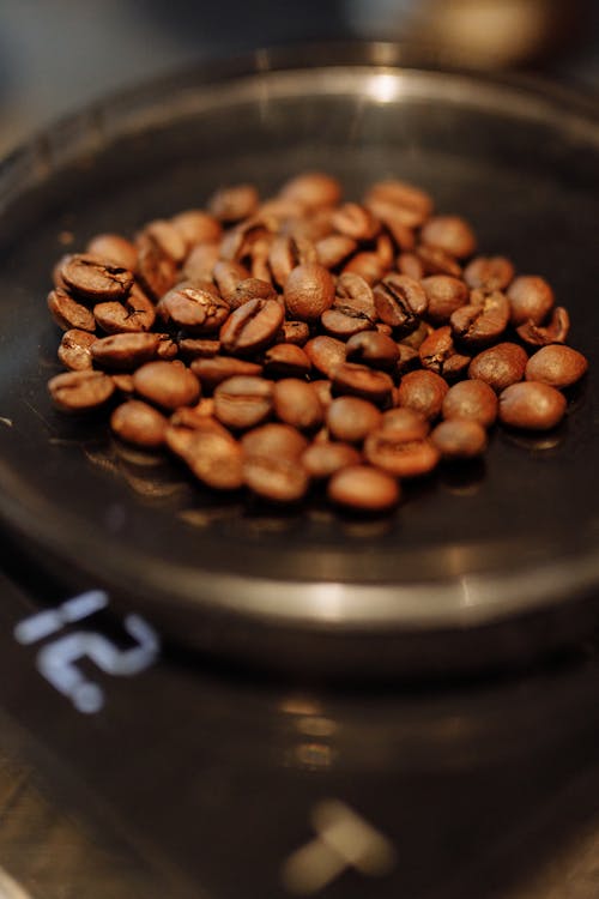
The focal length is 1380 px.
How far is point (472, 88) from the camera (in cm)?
27.2
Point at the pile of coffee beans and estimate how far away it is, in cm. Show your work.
Pixel: (312, 341)
Opposite edges: (53, 317), (585, 360)
Span in the image = √((585 - 53)² + (360 - 317)²) = 534 px
Real span ≈ 8.0 cm
Depth = focal length · real span / span in the image = 1380 · 8.0 / 534 = 20.7 cm
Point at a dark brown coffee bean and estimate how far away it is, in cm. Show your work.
Pixel: (400, 453)
Opposite edges: (364, 444), (437, 463)
Span in the image = √((437 - 364)² + (463 - 444)²) = 75 px
Real span ≈ 1.0 cm
Depth = focal length · real span / span in the image = 1380 · 1.0 / 75 = 18.4 cm
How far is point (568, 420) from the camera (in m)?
0.205
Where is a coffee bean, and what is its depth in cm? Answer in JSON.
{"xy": [363, 489], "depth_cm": 18.5}
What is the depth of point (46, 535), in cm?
18.8
